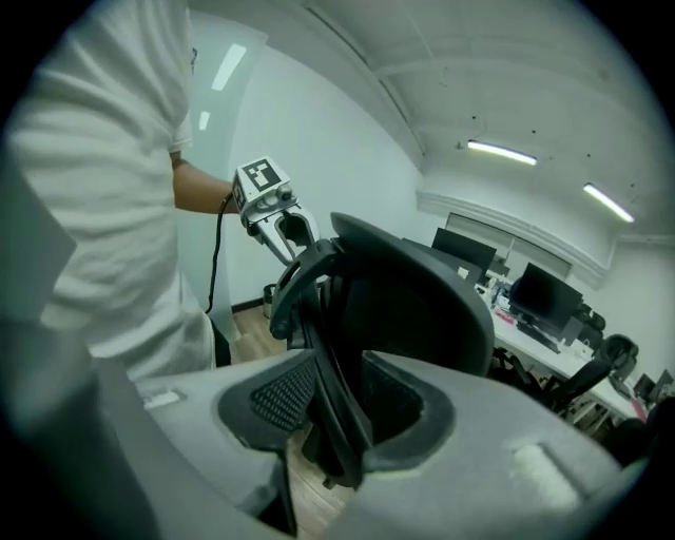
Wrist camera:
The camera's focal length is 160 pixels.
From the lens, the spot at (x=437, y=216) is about 4025 millimetres away.
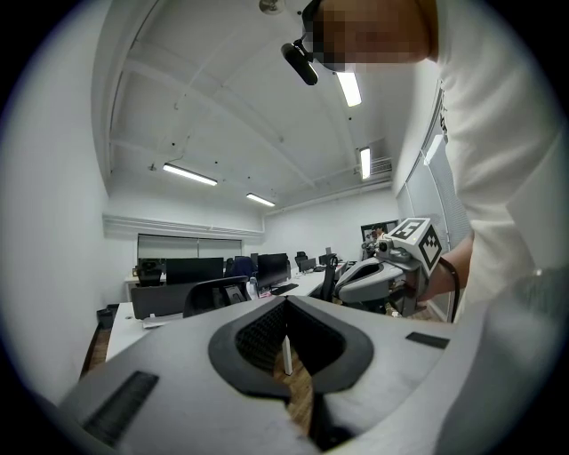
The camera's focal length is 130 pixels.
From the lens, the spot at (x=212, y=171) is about 3399 millimetres away.
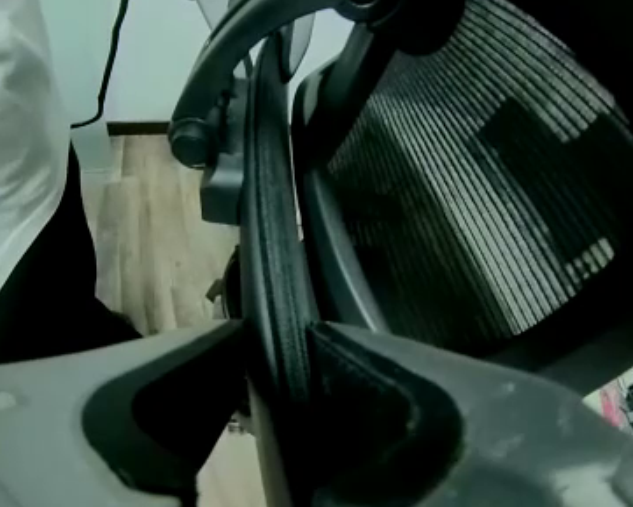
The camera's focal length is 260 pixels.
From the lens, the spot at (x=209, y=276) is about 1151 millimetres away.
